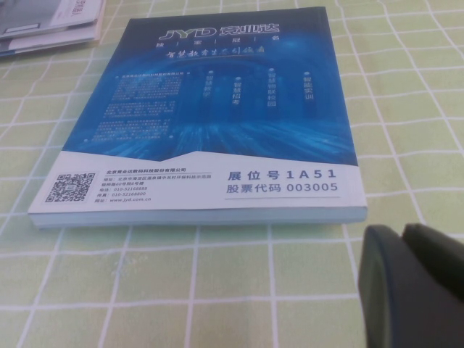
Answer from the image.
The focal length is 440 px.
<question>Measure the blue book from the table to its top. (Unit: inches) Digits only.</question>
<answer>1.3</answer>
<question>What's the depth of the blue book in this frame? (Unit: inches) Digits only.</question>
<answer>13.1</answer>
